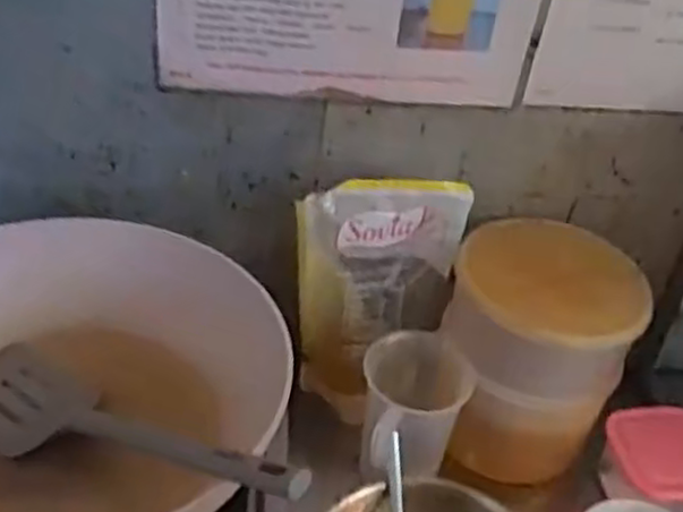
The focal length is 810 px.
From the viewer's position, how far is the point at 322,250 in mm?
714

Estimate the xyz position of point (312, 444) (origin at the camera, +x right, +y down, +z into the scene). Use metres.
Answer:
(-0.030, 0.195, 0.833)

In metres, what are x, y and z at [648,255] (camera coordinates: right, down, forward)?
(0.309, -0.001, 0.814)

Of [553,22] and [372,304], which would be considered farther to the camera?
[372,304]

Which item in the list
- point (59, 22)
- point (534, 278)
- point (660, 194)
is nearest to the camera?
point (59, 22)

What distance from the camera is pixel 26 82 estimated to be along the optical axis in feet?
2.167

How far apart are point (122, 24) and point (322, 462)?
45.0 centimetres

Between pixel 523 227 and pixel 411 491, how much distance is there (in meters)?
0.266

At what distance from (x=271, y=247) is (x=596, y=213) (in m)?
0.314

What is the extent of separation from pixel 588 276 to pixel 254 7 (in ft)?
1.187

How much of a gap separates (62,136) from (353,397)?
1.201ft

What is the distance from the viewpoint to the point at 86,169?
27.95 inches

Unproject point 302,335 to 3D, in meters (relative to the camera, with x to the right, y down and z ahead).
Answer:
(-0.037, 0.078, 0.784)

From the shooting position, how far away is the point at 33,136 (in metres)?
0.687

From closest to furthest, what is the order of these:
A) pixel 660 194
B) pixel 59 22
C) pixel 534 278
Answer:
pixel 59 22 < pixel 534 278 < pixel 660 194

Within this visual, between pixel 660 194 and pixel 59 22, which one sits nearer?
pixel 59 22

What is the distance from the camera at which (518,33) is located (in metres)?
0.653

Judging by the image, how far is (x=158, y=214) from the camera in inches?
29.11

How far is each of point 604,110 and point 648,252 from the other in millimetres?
175

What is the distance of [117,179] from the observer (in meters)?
0.718

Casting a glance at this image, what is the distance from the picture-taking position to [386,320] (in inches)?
29.80

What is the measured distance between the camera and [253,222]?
754mm

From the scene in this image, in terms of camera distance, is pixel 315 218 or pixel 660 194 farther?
pixel 660 194
